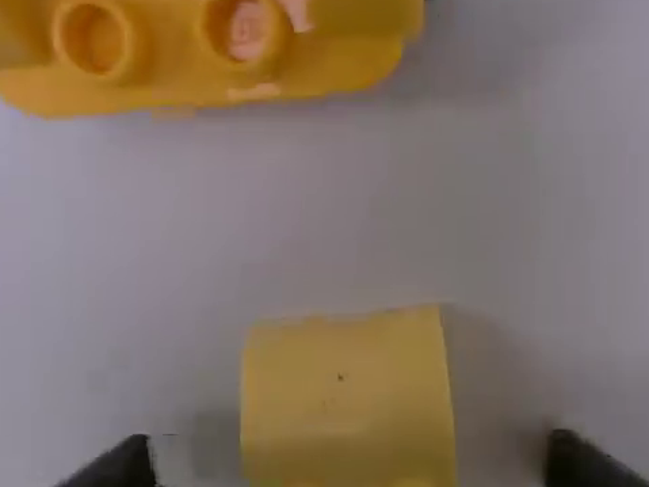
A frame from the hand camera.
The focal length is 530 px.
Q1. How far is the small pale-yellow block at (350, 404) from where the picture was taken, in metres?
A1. 0.07

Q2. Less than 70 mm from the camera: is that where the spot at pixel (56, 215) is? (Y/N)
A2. N

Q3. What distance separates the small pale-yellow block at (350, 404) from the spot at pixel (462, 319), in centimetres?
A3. 3

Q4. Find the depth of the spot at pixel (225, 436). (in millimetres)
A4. 100

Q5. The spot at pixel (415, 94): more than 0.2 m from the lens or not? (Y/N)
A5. N

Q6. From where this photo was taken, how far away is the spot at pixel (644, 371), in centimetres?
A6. 9

